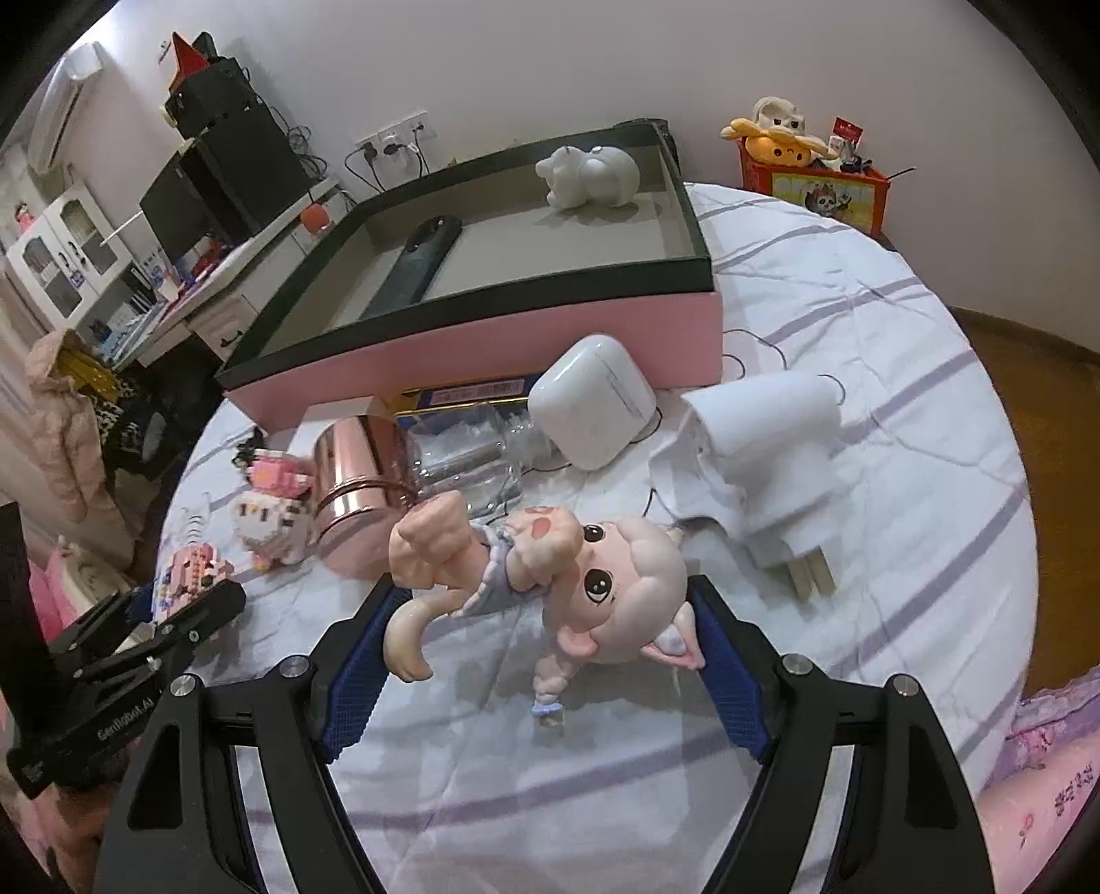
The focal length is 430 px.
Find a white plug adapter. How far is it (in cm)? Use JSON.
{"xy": [777, 441], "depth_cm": 9.7}
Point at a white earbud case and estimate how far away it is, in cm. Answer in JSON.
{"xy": [595, 406], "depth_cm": 14.2}
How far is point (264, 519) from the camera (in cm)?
16.3
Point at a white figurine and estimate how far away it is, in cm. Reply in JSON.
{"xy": [592, 176], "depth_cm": 23.6}
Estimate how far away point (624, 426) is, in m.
0.151
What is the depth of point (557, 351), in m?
0.160
